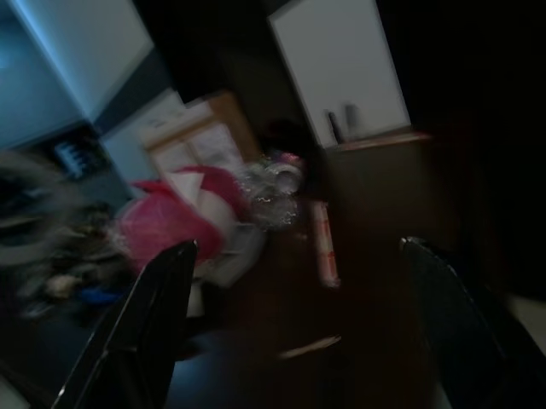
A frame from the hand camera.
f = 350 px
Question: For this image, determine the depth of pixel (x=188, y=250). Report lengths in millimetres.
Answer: 104 millimetres.

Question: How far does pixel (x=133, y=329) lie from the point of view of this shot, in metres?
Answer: 0.07 metres.

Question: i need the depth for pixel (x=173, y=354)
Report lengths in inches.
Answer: 3 inches.

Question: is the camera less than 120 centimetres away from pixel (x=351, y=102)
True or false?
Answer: True.

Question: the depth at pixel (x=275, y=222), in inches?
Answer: 21 inches.

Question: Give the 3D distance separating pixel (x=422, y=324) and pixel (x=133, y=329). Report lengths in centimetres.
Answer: 8 centimetres.

